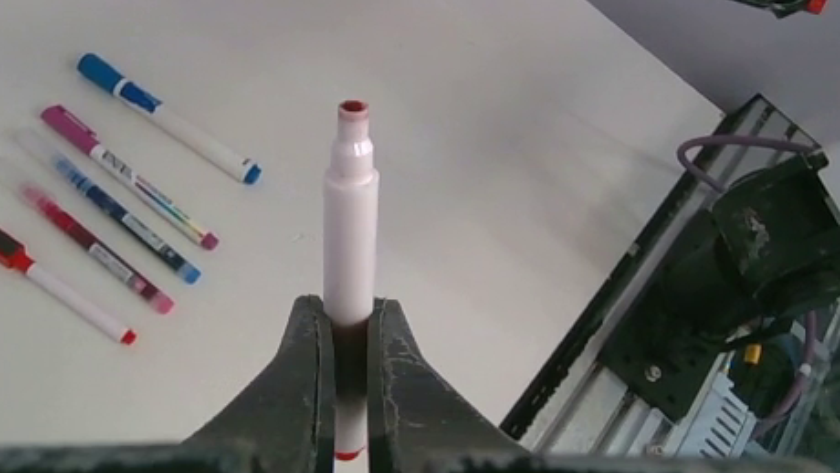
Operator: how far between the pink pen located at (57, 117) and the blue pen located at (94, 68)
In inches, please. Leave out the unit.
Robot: 1.9
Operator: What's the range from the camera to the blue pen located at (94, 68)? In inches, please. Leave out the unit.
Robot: 18.8
